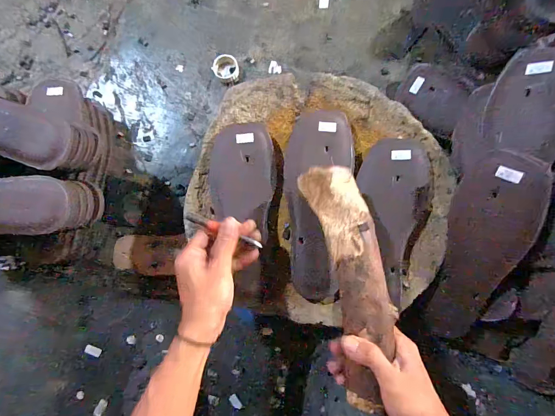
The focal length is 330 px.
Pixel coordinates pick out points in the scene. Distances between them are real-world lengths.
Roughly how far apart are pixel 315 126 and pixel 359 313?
0.806ft

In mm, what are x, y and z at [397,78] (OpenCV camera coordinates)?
(193, -210, 538)

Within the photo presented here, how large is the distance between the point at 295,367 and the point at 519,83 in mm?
480

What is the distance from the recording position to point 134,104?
1.858 ft

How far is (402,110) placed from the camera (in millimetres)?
462

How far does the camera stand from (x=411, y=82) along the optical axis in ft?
1.73

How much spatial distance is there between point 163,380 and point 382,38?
0.58 m

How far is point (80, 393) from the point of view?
49.7 cm

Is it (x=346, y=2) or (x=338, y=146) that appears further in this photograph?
(x=346, y=2)

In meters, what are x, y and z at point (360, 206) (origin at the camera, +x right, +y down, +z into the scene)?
(0.096, -0.002, 0.381)

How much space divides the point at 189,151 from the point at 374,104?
11.99 inches

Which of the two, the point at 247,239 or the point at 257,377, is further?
the point at 257,377

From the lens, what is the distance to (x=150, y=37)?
1.884 feet

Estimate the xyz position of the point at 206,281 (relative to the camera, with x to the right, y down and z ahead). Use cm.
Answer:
(-7.5, 7.8, 34.5)

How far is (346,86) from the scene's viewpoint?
1.540 ft

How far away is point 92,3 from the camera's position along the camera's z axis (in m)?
0.59

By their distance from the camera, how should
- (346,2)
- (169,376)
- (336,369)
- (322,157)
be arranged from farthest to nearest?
(346,2) → (322,157) → (336,369) → (169,376)

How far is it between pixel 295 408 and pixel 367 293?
236mm

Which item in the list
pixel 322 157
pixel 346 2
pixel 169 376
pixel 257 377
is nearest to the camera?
pixel 169 376

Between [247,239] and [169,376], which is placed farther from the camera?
[247,239]

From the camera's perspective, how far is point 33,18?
0.59 meters

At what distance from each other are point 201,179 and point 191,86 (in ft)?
0.65

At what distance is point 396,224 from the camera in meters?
0.44
